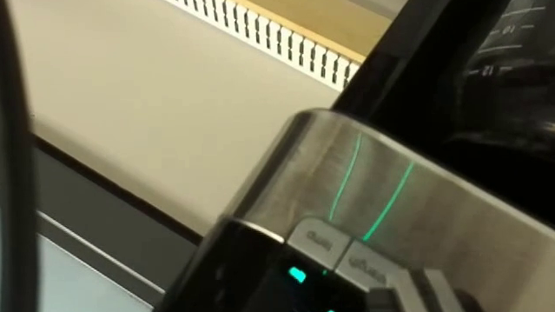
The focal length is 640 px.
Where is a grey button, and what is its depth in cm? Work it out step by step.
Pixel: (318, 239)
Opposite edges: (295, 228), (341, 254)
Apparent span = √((341 − 295)² + (254 − 228)²) = 53 px
Physical span ≈ 1.6 cm
Distance from the camera = focal length × physical span ÷ apparent span = 640 × 1.6 ÷ 53 = 19.3 cm
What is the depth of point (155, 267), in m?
0.58
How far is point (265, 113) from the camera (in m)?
0.61
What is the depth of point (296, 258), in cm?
18.3
